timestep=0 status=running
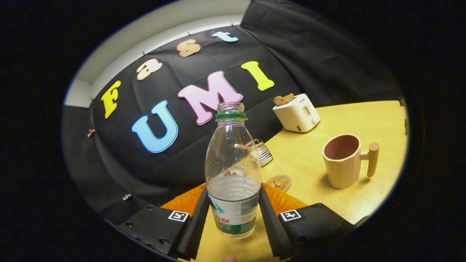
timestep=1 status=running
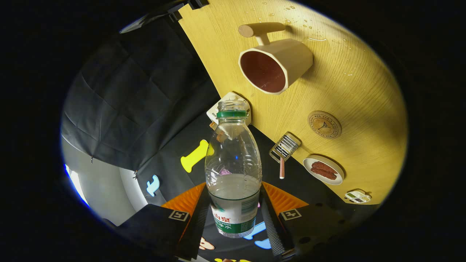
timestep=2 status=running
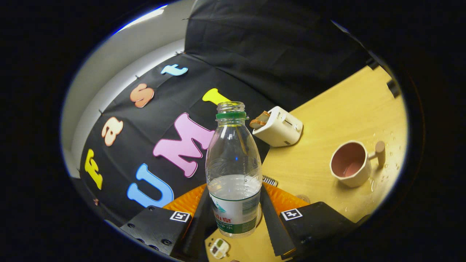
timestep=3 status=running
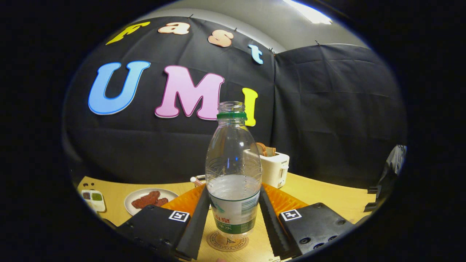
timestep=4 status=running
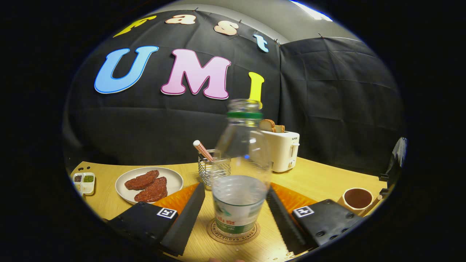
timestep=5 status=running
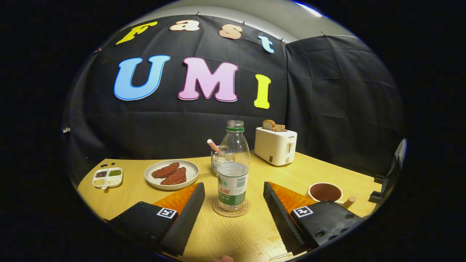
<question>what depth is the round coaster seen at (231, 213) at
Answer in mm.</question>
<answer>209</answer>
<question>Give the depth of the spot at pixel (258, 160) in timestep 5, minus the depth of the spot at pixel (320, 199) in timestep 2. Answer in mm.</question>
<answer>330</answer>
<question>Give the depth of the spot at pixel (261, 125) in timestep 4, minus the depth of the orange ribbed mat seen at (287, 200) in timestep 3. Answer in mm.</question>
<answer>390</answer>
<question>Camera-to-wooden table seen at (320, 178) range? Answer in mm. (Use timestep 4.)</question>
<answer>334</answer>
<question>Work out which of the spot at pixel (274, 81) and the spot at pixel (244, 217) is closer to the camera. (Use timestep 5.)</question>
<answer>spot at pixel (244, 217)</answer>
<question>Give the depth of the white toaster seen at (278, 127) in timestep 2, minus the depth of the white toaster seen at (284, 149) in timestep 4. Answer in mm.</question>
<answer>90</answer>
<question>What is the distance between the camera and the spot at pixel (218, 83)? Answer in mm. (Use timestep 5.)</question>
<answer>595</answer>
